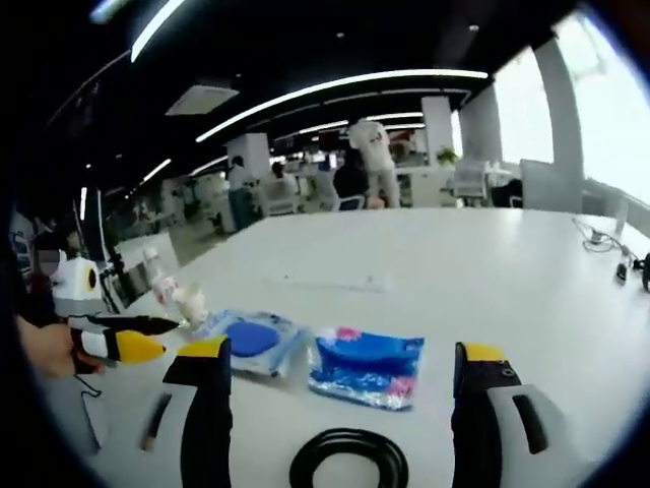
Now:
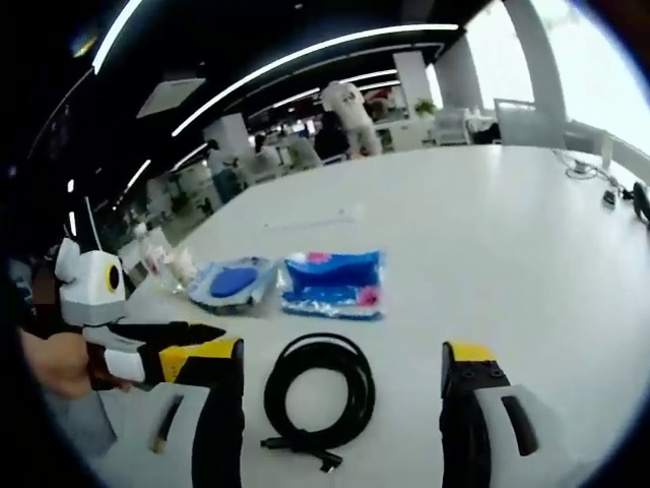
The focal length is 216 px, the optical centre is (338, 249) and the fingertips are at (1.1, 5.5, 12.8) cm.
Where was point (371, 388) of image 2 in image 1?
[401, 474]
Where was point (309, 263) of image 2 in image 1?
[338, 341]
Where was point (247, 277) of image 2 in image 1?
[267, 339]
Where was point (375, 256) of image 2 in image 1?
[414, 352]
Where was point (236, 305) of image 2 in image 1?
[256, 373]
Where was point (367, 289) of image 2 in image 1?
[400, 379]
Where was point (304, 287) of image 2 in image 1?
[333, 367]
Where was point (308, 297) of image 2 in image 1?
[337, 379]
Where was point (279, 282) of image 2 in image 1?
[309, 360]
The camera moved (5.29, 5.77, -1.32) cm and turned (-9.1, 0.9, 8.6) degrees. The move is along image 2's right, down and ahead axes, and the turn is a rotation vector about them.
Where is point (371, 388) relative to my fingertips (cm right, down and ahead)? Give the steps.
In image 1: (401, 474)
Lens distortion: too large to triangulate
Estimated depth ≈ 14.7 cm
Right of the camera ≈ 2.7 cm
Down from the camera ≈ 11.2 cm
Offset = (right, down, depth) - fingertips = (2.7, 11.2, 14.7) - (1.1, 5.5, 12.8) = (1.6, 5.7, 1.9) cm
Between the fingers? no
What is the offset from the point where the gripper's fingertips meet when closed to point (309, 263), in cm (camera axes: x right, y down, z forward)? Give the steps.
In image 1: (338, 341)
Lens distortion: too large to triangulate
Estimated depth ≈ 27.5 cm
Right of the camera = (x - centre x) * depth / focal length = (309 - 338) * 27.5 / 216 = -3.7 cm
Down from the camera = (y - centre y) * depth / focal length = (263 - 249) * 27.5 / 216 = 1.8 cm
Offset = (right, down, depth) - fingertips = (-3.7, 1.8, 27.5) - (1.1, 5.5, 12.8) = (-4.8, -3.7, 14.7) cm
Between the fingers? no
